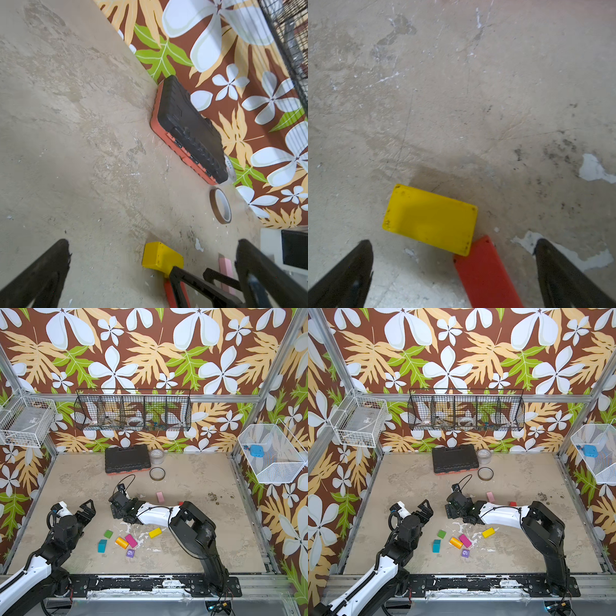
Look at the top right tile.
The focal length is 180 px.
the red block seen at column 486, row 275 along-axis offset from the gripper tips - 11 mm
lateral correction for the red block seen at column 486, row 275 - right
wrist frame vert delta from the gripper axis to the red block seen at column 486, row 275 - 38 mm down
